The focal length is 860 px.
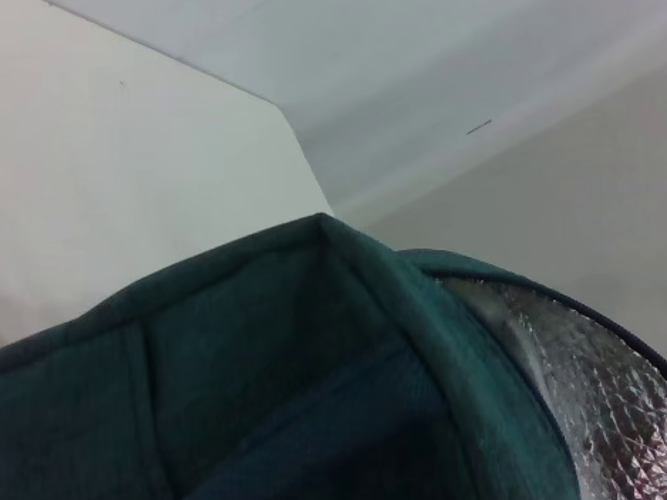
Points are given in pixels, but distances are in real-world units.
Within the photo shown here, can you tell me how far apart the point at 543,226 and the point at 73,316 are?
4.030ft

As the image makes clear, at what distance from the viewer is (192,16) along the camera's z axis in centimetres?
59.8

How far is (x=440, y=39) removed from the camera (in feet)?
2.80

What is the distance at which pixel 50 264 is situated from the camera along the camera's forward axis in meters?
0.40

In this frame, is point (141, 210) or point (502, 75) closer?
point (141, 210)

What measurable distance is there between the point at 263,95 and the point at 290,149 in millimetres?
56

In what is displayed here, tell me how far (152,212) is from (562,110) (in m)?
1.05

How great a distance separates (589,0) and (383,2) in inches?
12.99

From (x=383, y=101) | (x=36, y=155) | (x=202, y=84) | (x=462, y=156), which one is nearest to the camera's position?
(x=36, y=155)

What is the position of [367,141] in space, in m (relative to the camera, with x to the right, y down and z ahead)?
(0.043, -0.136, 1.085)

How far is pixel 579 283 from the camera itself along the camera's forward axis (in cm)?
151.5

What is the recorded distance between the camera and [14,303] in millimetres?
361

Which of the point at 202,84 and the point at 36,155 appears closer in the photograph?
the point at 36,155

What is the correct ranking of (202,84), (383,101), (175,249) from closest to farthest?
(175,249) < (202,84) < (383,101)

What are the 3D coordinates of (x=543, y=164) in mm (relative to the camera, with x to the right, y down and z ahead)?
(363, -149, 1514)

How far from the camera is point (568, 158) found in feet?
4.94

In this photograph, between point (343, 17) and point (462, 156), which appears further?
point (462, 156)

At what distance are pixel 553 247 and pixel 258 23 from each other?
98.7 cm

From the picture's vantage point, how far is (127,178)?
50.0cm

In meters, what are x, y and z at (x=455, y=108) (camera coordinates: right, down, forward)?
(0.156, -0.182, 1.117)

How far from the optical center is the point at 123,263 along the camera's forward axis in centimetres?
45.3

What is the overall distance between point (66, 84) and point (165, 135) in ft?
0.32

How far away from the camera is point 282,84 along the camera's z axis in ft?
2.58
